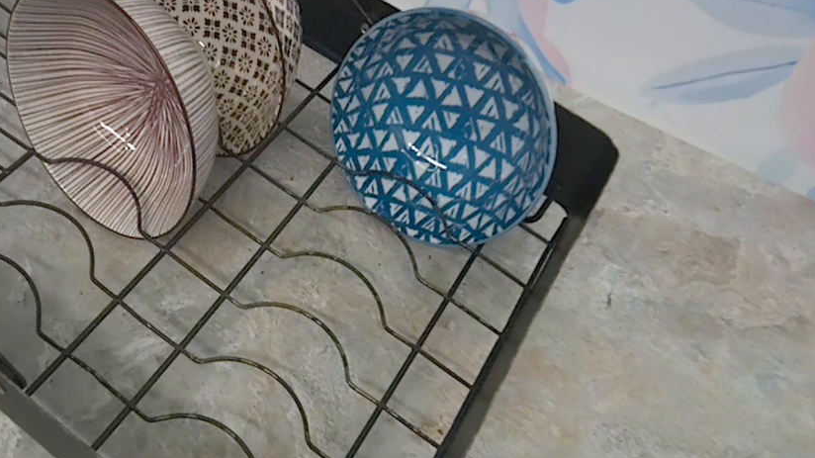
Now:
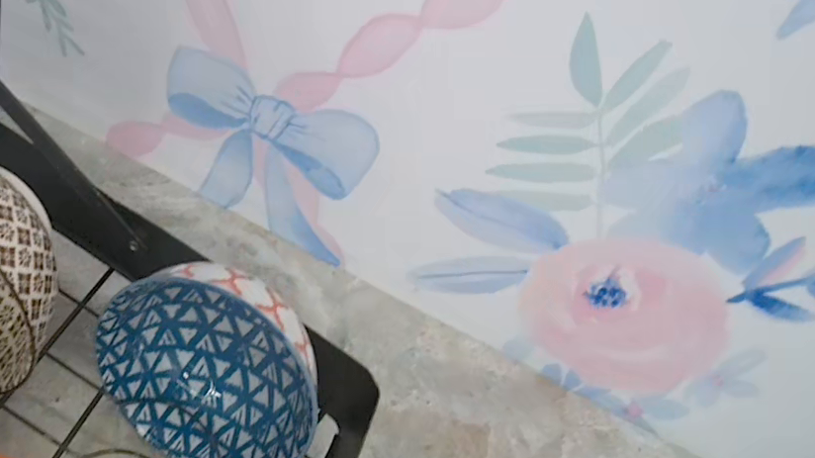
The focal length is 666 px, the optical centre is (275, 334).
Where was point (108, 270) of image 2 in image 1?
[339, 67]
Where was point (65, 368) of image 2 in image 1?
[301, 141]
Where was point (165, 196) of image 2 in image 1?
hidden
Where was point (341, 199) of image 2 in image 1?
[571, 2]
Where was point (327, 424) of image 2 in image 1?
[555, 209]
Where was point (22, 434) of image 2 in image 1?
[263, 192]
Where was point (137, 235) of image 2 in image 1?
[371, 17]
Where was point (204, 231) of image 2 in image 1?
hidden
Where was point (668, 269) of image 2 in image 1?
out of view
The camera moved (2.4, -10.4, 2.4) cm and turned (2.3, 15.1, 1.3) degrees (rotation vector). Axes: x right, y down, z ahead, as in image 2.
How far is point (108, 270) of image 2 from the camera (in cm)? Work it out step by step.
Match in image 1: (339, 67)
Lens distortion: small, but non-square pixels can throw off triangulation
Estimated depth ≈ 39.0 cm
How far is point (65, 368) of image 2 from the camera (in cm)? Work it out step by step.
Match in image 1: (301, 141)
Lens distortion: small, but non-square pixels can throw off triangulation
Estimated depth ≈ 35.5 cm
